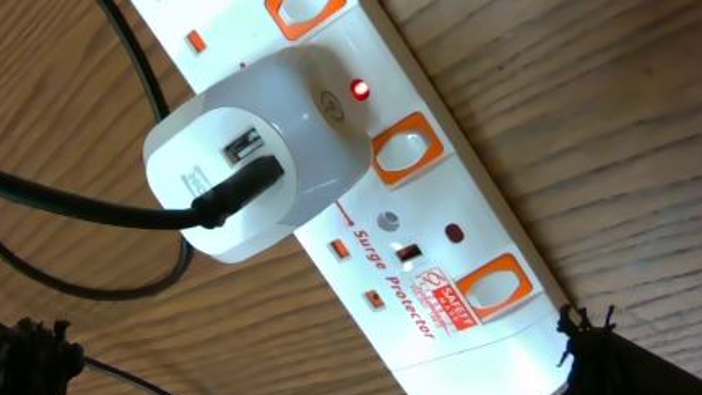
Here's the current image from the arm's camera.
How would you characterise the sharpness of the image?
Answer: Slightly soft
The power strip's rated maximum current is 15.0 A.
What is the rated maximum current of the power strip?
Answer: 15.0 A
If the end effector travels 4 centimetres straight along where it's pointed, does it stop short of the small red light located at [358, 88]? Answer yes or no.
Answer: Yes
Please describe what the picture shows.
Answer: A white surge-protected power strip with orange-framed switches lies on a wood-grain surface, with a USB charger and a black cable plugged in and dark gripper tips at the lower edges.
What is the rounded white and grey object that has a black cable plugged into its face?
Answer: It is a USB charger adapter.
